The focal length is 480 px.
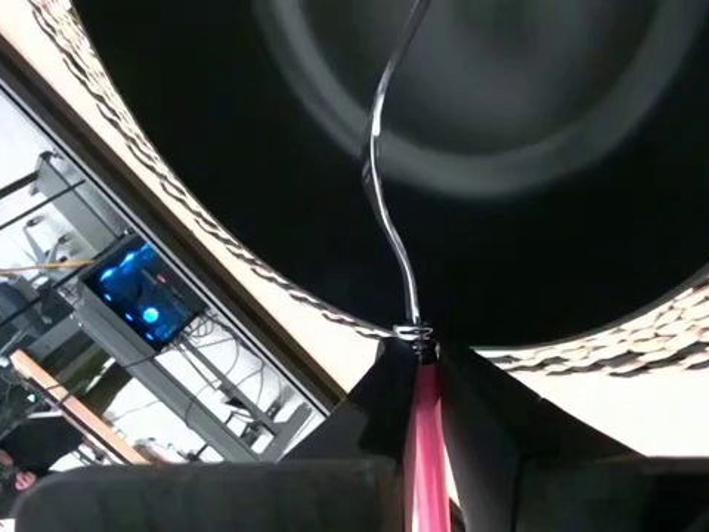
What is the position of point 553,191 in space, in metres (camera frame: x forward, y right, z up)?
(0.129, 0.055, 0.021)

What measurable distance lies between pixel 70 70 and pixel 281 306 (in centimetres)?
17.7

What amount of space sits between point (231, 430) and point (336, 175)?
2456 mm

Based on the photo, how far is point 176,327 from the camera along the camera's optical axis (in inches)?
85.53

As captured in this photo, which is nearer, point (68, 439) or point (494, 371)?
point (494, 371)

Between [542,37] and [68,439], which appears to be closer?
[542,37]

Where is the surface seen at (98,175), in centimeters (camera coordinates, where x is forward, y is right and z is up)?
(30.8, -16.1, 5.7)

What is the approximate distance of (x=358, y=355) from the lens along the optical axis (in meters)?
0.297

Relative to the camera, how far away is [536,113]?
0.130 metres

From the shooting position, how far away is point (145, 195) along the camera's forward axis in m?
0.314

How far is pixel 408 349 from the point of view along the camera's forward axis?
3.87 inches

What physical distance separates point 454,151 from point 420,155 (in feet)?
0.039

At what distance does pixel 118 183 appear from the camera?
0.311 m

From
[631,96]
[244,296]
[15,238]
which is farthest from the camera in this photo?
[15,238]

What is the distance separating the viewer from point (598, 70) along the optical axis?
0.382 feet

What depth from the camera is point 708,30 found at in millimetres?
94

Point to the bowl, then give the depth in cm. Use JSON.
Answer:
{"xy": [567, 148], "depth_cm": 12.7}
